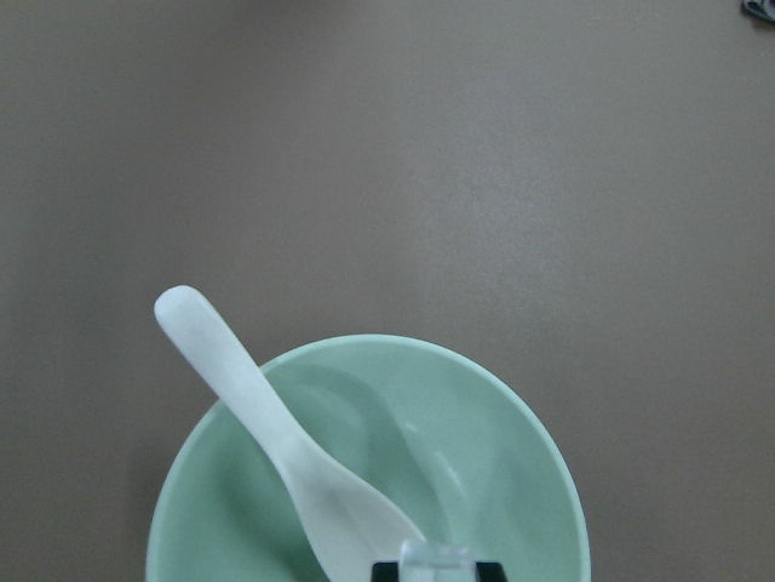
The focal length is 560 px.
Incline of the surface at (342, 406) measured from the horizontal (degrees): 60
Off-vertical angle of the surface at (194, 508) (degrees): 26
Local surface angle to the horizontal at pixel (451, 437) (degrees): 62
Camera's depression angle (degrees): 63
